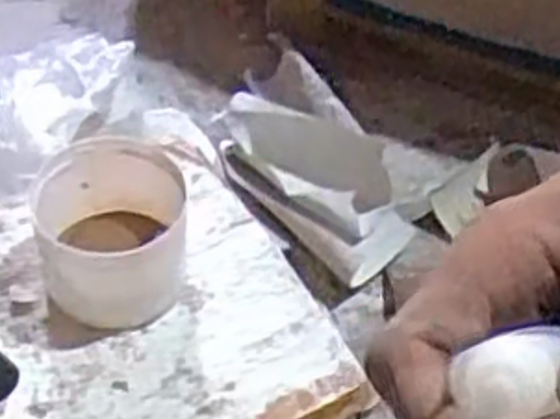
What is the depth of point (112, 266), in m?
0.440
